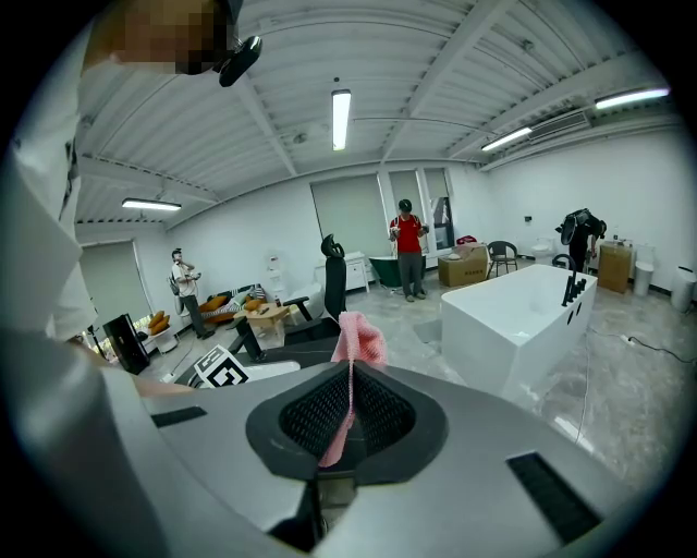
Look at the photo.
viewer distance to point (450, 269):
2.57 m
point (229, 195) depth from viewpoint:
2.85 m
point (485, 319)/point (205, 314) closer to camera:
Point (485, 319)
